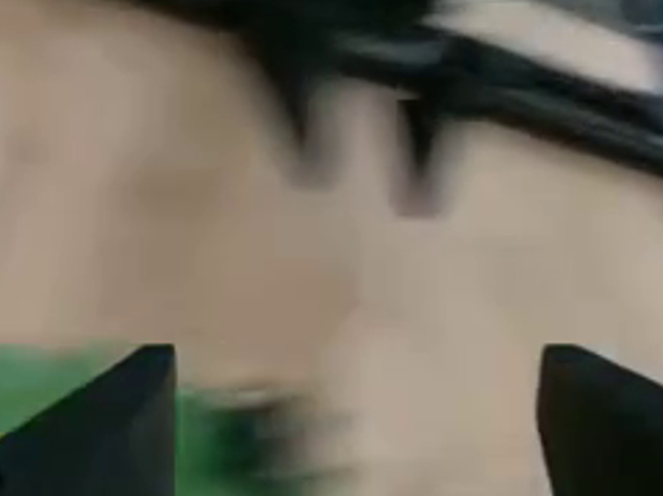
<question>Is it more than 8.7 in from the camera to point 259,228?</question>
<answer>yes</answer>
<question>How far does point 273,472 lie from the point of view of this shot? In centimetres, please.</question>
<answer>25 cm</answer>
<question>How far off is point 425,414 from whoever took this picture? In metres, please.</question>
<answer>0.48 m</answer>
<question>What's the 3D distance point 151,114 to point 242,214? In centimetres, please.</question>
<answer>8 cm</answer>
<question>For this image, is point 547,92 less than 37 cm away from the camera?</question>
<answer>no</answer>
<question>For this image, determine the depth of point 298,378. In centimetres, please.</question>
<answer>46 cm</answer>
